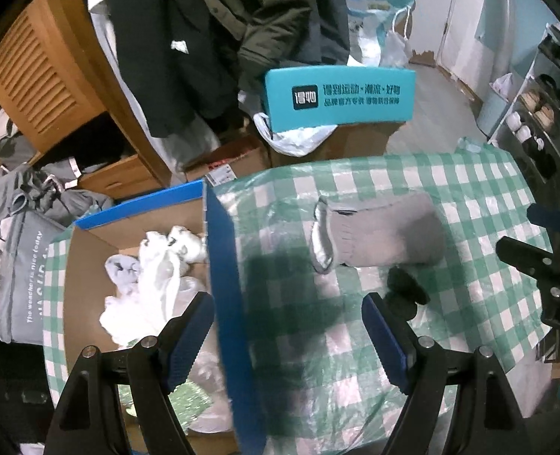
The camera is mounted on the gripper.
est. distance the spot at pixel (169, 216) to the spot at pixel (225, 158) (inches):
20
distance the spot at pixel (247, 238) to the spot at pixel (376, 361) (inches):
9
foreground pick, the spot at pixel (247, 238) vs the spot at pixel (293, 82):
spot at pixel (247, 238)
